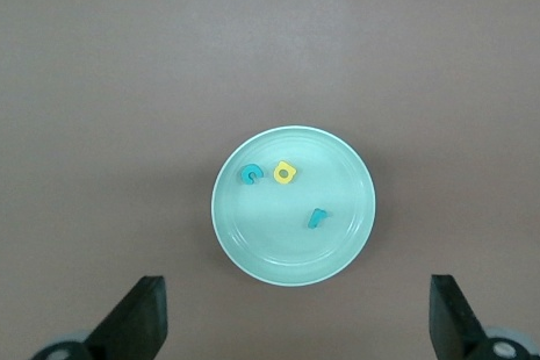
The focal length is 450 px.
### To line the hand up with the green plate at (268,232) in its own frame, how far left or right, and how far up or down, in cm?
To center the green plate at (268,232) on the tool axis, the gripper moves 6.4 centimetres to the left and 11.9 centimetres down.

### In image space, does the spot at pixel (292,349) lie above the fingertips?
No.

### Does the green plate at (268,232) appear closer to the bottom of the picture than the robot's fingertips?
No.

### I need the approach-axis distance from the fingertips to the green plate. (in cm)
The green plate: 39.0 centimetres.

